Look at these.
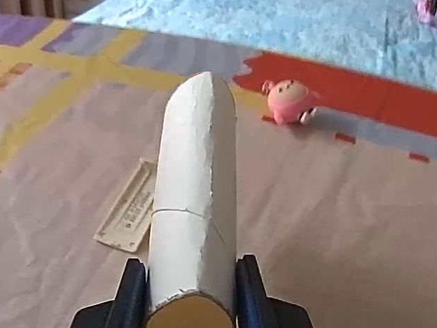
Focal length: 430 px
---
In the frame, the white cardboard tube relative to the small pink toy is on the left.
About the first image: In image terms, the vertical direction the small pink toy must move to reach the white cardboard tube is down.
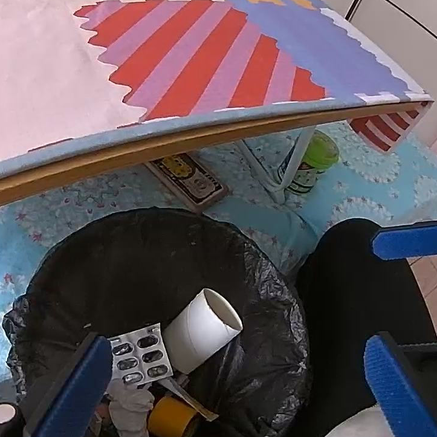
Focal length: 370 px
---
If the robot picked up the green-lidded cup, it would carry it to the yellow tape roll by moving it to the left in the frame.
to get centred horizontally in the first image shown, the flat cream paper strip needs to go right.
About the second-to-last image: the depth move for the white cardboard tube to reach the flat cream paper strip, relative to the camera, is farther
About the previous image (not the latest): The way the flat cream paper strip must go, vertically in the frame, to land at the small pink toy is up.
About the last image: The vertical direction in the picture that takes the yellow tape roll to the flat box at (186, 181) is up.
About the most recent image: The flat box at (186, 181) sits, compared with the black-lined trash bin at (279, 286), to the left in the photo.
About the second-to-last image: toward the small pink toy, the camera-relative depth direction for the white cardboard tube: farther
